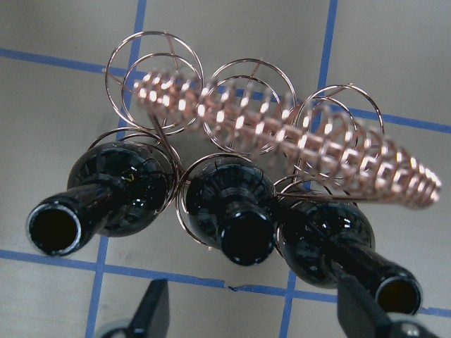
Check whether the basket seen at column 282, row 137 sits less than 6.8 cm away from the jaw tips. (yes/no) No
